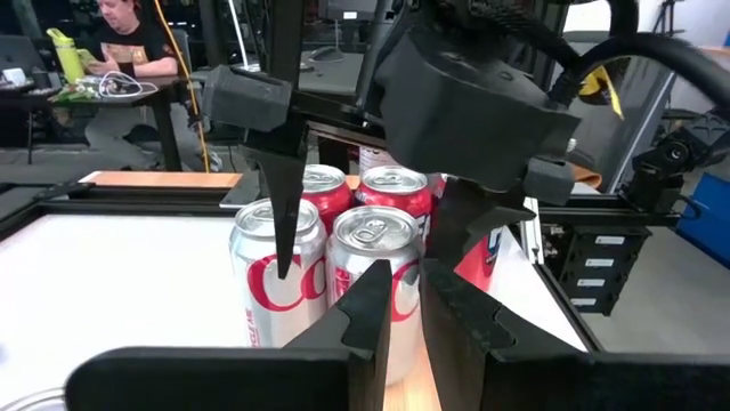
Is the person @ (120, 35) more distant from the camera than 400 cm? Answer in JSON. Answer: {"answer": false}
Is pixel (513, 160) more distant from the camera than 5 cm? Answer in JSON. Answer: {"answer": true}
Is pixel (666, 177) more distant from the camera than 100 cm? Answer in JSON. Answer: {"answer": false}
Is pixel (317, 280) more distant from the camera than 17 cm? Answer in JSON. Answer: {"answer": true}
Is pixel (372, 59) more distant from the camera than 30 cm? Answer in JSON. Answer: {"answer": false}
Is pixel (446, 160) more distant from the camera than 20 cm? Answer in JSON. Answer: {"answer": false}
